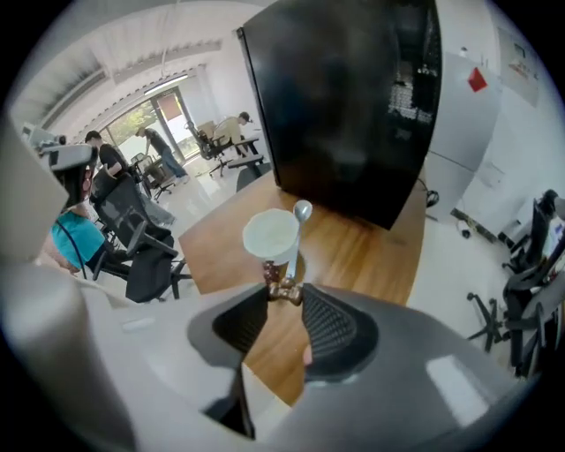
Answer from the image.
- distance from camera to the surface at (x=200, y=278) (cm): 27.6
- pixel of the spoon: (x=298, y=231)
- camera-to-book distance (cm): not visible
